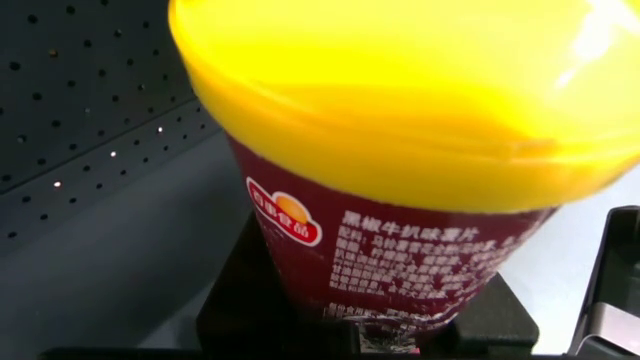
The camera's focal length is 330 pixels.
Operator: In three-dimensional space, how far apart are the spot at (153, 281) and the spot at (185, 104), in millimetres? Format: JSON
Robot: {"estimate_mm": 181}
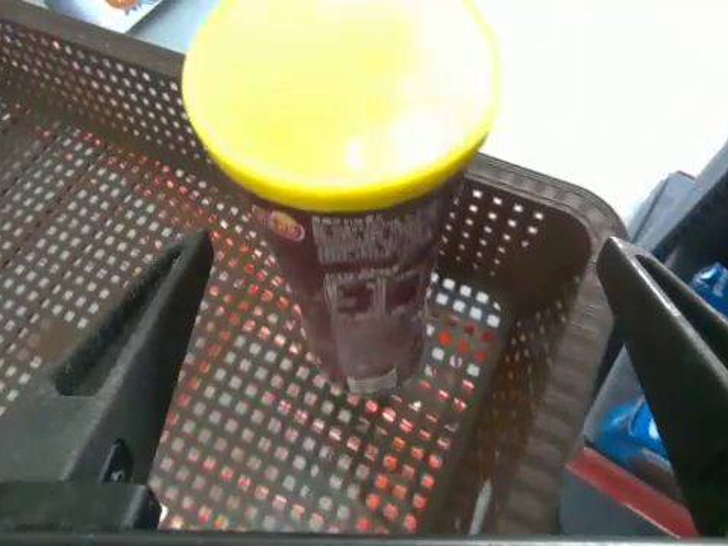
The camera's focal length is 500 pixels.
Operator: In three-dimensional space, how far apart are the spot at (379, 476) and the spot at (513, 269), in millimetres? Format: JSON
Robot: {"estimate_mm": 141}
